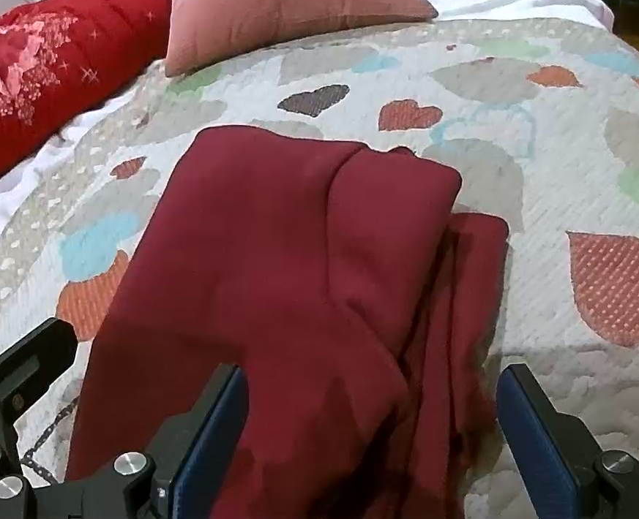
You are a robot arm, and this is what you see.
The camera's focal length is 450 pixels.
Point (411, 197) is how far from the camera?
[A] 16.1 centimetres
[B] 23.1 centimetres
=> B
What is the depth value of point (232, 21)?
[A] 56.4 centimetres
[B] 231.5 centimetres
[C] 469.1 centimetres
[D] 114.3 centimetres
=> A
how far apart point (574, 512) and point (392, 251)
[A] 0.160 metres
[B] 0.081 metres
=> A
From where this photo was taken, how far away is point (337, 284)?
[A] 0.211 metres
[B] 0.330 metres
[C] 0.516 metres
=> A
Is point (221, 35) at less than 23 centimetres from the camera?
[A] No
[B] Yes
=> A
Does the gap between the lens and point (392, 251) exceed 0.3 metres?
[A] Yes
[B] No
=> B
